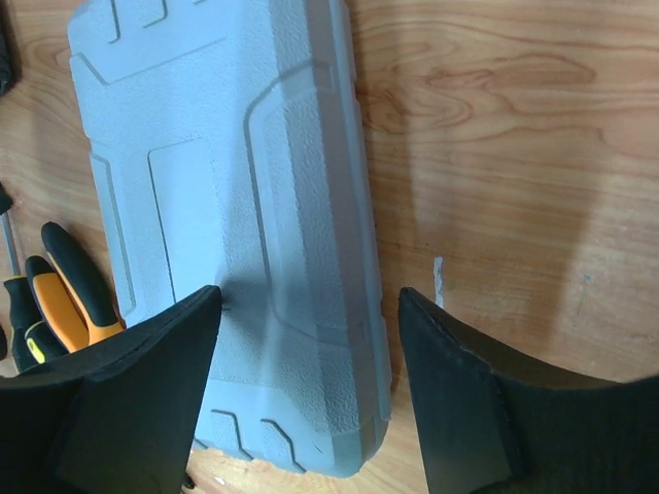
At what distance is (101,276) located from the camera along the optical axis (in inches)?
10.22

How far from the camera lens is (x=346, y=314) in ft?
0.444

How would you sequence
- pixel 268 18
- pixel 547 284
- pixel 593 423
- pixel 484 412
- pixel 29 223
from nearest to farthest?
pixel 593 423 → pixel 484 412 → pixel 268 18 → pixel 547 284 → pixel 29 223

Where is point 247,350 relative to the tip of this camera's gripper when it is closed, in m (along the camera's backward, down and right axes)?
(-0.001, 0.020, -0.023)

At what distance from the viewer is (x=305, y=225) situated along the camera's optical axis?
13.0cm

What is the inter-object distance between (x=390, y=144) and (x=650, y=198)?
0.088 meters

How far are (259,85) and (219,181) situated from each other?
0.036 metres

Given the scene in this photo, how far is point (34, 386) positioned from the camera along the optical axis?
0.181 ft

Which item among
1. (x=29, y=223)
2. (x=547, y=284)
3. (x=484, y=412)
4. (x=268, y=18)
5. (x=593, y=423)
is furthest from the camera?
(x=29, y=223)

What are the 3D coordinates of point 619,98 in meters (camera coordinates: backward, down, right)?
(-0.124, -0.046, 0.092)

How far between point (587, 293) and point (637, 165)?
0.146 ft

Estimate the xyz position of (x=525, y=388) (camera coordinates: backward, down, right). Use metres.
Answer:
(-0.056, 0.020, 0.028)

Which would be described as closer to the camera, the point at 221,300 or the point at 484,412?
the point at 484,412

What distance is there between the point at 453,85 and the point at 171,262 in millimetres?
128

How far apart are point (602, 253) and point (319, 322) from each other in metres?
0.098

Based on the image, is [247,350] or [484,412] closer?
[484,412]

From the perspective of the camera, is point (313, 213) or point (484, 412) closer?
point (484, 412)

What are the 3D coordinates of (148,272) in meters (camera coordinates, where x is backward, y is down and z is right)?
(-0.167, 0.012, -0.075)

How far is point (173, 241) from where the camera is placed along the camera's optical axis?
0.157 m

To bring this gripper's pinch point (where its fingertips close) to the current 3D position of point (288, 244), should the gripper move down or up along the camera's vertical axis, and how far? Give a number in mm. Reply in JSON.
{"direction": "up", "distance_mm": 20}

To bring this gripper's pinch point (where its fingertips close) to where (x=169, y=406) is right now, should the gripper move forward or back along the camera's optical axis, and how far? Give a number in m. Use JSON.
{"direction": "back", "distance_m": 0.052}

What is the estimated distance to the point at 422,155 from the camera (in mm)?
155

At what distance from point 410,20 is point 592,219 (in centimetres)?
9.6

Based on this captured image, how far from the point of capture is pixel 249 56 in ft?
0.418

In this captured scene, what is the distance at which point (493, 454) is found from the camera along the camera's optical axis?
66mm

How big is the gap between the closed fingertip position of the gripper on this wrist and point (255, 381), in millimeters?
38

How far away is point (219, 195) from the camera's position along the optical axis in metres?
0.142
